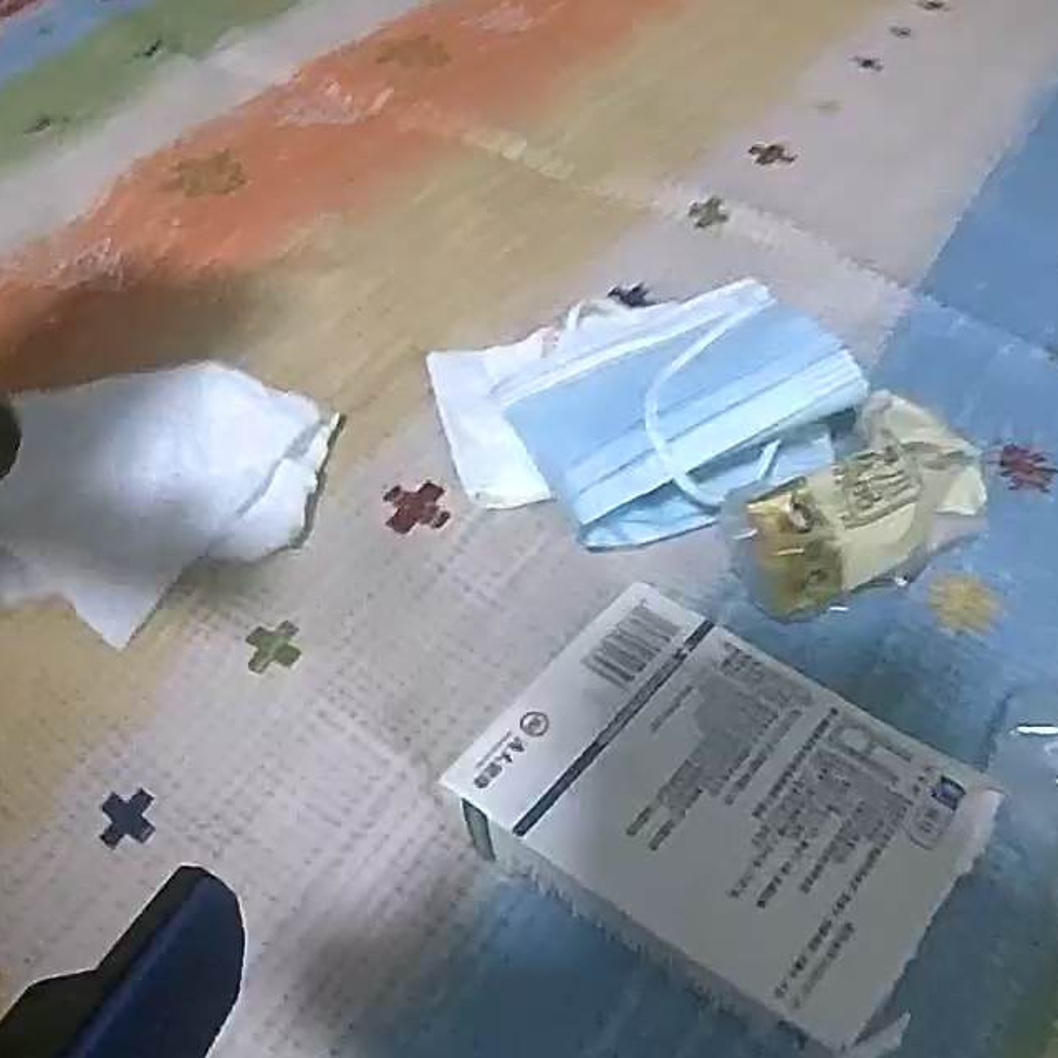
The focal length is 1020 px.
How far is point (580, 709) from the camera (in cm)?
21.4
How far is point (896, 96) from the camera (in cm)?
43.6
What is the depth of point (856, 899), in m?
0.190
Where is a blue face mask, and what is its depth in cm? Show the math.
Location: (709, 404)
Edge pixels: (546, 483), (837, 338)
Apparent span = sqrt((837 - 546)^2 + (483 - 338)^2) = 325 px
Actual span: about 8.9 cm
Distance from the camera = focal length * actual span / apparent span = 1020 * 8.9 / 325 = 27.9 cm
